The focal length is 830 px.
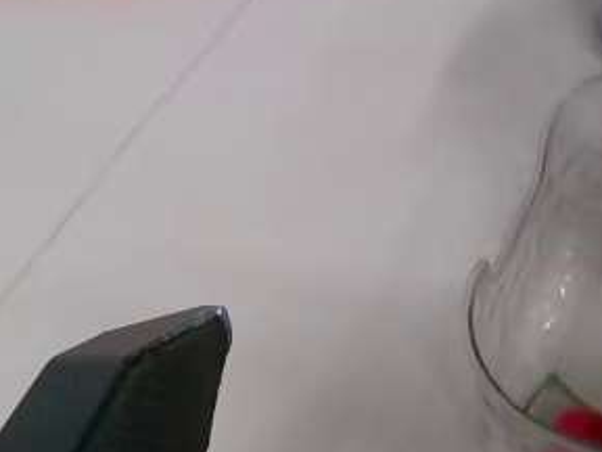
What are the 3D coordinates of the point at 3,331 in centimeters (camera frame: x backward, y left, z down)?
(-33.9, 11.4, 4.2)

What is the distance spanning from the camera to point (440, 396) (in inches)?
11.10

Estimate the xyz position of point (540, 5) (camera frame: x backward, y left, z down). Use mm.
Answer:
(-423, -125, -116)

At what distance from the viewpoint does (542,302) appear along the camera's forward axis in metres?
0.30

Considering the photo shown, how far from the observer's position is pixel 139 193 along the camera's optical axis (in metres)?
0.38

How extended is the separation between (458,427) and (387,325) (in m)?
0.05

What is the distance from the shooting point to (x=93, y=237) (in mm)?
366

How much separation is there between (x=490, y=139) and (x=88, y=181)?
181mm

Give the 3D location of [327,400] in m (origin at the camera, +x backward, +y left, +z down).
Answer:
(-0.290, -0.010, 0.062)

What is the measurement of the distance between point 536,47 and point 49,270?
0.813 feet

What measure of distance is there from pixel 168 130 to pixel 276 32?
8.6cm

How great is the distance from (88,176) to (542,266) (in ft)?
0.68

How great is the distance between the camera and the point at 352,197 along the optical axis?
0.35 m

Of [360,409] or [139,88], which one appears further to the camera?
[139,88]

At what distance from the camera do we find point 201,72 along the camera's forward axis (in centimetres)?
43.2

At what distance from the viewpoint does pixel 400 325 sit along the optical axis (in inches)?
12.01

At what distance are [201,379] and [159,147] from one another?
317 millimetres

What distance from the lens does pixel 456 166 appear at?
13.97 inches

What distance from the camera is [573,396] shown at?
27.3 cm
